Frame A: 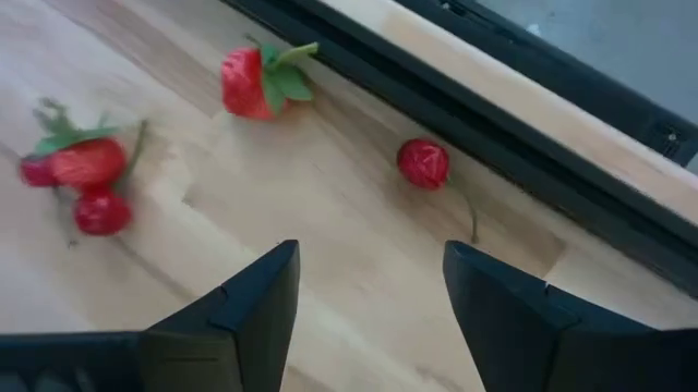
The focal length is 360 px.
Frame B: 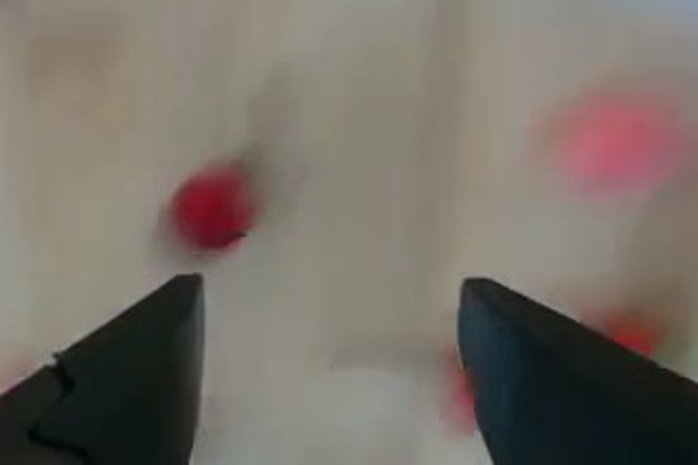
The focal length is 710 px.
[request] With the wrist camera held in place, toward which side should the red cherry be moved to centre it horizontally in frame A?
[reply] Right.
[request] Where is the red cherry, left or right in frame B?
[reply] Left.
